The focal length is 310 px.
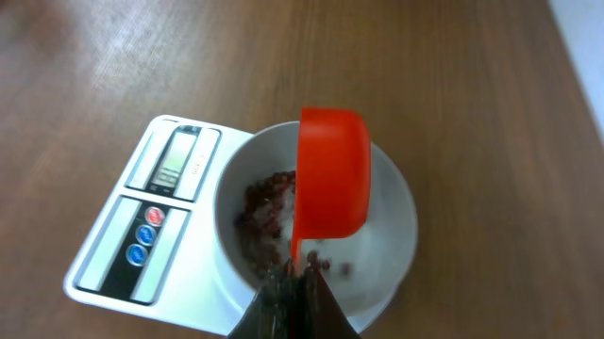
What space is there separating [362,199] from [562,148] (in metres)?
0.406

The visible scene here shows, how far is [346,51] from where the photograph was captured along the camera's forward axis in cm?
37.2

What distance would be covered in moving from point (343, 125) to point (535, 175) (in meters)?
0.346

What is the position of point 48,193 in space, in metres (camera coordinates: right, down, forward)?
(-0.192, 0.019, 0.233)

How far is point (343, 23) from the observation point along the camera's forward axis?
0.396 meters

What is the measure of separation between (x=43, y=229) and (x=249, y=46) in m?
0.255

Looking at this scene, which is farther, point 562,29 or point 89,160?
point 562,29

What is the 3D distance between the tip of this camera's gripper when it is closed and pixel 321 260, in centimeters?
11.7

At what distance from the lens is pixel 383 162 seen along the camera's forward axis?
7.99 inches

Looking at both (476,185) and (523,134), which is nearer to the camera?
(476,185)

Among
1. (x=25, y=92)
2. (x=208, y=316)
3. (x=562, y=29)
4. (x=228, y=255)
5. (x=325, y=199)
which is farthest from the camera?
(x=562, y=29)

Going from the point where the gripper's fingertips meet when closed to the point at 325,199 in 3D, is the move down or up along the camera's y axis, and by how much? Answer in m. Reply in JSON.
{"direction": "up", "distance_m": 0.025}

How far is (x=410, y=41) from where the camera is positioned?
40.5 cm

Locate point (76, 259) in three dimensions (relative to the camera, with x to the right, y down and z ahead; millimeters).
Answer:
(-150, 61, 204)

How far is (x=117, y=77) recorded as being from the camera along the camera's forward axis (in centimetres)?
29.1

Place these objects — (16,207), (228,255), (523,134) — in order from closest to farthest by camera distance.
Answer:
(228,255)
(16,207)
(523,134)

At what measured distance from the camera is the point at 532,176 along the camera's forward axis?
34.2cm

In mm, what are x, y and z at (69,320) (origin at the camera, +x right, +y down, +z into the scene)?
(-152, 100, 200)

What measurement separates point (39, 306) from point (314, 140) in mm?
226

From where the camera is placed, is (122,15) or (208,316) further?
(122,15)

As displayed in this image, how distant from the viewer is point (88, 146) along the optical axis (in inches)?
10.04

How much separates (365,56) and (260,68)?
134 mm

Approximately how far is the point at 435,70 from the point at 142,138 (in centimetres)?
34.8

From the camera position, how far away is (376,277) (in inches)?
7.41

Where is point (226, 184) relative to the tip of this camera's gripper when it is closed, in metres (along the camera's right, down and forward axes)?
(-0.042, -0.026, 0.085)

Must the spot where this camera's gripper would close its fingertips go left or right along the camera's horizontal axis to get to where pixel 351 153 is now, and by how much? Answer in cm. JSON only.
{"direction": "right", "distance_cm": 1.8}

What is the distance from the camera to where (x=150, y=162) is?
0.243m
